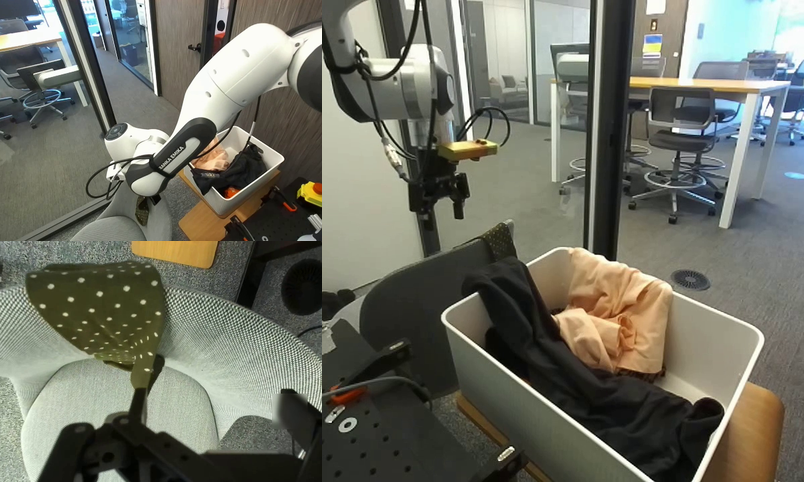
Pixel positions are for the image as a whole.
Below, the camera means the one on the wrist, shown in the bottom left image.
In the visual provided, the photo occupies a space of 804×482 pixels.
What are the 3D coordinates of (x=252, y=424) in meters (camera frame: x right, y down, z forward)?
(0.434, 0.302, 1.155)

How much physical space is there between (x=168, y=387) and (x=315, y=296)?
0.867 m

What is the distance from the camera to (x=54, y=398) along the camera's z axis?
0.525 meters

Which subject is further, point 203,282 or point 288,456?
point 203,282

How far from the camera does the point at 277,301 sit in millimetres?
1031

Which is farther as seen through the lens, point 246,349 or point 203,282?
point 203,282

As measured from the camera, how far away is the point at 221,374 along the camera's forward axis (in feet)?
0.994

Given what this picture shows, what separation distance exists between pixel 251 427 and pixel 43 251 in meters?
1.151

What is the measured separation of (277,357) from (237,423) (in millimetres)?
1013

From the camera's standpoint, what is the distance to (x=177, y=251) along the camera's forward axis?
0.946 m

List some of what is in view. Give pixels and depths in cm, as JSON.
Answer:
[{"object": "grey chair", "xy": [237, 335], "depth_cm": 20.0}]

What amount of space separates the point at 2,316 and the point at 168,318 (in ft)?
0.392

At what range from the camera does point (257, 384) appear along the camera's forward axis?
0.886 ft

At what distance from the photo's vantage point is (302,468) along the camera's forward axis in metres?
0.076

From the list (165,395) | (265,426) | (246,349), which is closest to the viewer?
(246,349)

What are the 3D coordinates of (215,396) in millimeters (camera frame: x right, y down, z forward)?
(119, 75, 529)

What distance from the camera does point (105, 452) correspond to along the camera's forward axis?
11.2 centimetres

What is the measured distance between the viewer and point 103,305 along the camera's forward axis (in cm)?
17.4
